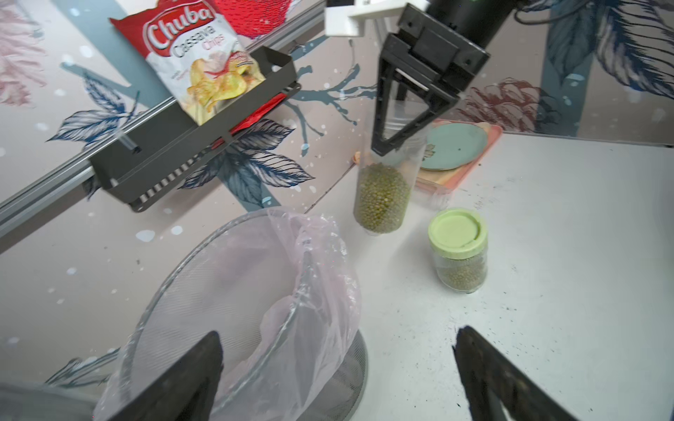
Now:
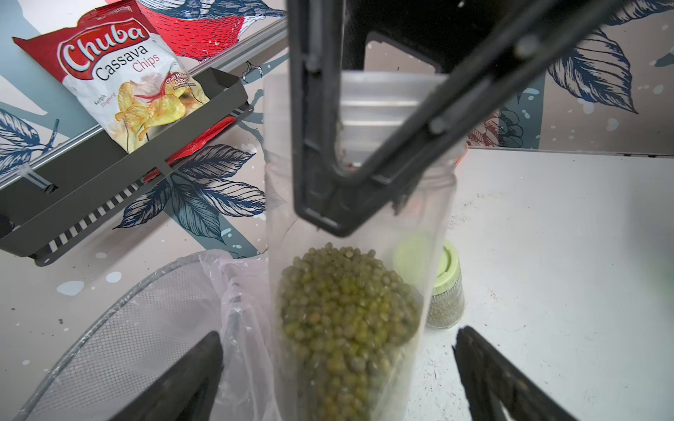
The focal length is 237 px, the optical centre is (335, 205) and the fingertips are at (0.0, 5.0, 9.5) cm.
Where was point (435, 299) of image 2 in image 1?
[461, 264]
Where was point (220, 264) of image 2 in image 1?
[289, 216]
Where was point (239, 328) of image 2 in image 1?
[312, 262]
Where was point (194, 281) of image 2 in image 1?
[259, 232]
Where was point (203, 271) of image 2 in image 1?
[270, 223]
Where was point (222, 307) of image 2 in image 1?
[295, 247]
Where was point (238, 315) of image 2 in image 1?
[310, 253]
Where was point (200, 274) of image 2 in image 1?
[266, 226]
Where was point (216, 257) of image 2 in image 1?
[284, 211]
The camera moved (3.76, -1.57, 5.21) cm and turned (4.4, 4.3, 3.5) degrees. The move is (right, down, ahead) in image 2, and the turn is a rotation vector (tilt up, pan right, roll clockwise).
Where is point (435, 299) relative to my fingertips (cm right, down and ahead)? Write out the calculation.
Same point in image 1: (461, 264)
Lens distortion: small
Corrected for the turn = (461, 264) rotated by (-4.4, -4.3, -3.5) degrees = (445, 274)
Disparity in y = 274 − 299 = -25 px
Pixels from centre = 274 − 205 = 69 px
Depth = (focal length × move down − pixels from centre × move ahead) / disparity = (237 × (-1.57) − 69 × 5.21) / (-25) = (-372.09 − 359.49) / (-25) = -731.58 / (-25) = 29.3 cm
Right of the camera ≈ 12.3 cm
Down from the camera ≈ 10.8 cm
Offset = (right, down, depth) − fingertips = (12.3, 10.8, 29.3) − (0.0, 5.0, 9.5) = (12.3, 5.8, 19.8) cm
Would the fingertips close on that exact spot? no
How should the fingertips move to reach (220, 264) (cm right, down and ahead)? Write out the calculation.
Same point in image 1: (289, 216)
Lens distortion: small
Corrected for the turn = (289, 216) rotated by (-4.4, -4.3, -3.5) degrees = (271, 238)
Disparity in x = 271 − 220 = 51 px
Pixels from centre = 271 − 335 = -64 px
Depth = (focal length × move right − pixels from centre × move ahead) / disparity = (237 × 3.76 − (-64) × 5.21) / 51 = (891.12 − (-333.44)) / 51 = 1224.56 / 51 = 24.0 cm
Right of the camera ≈ -11.6 cm
Down from the camera ≈ 5.5 cm
Offset = (right, down, depth) − fingertips = (-11.6, 5.5, 24.0) − (0.0, 5.0, 9.5) = (-11.6, 0.5, 14.5) cm
Would the fingertips close on that exact spot? no
